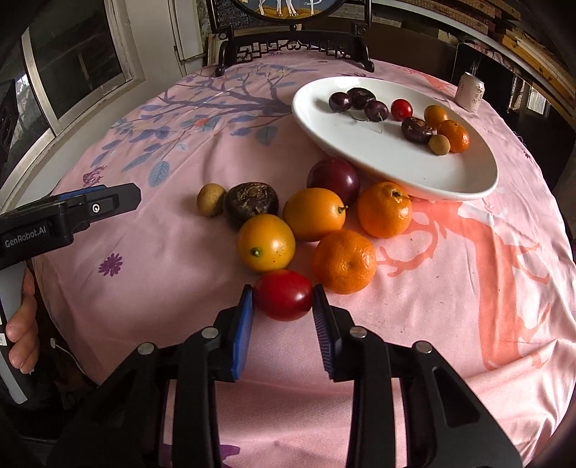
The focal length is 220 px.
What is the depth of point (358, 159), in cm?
14.7
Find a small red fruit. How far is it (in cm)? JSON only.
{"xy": [283, 295], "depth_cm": 10.7}
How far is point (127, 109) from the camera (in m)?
0.842
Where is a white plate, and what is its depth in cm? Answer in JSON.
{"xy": [364, 151], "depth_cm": 19.7}
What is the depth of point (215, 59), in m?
1.085
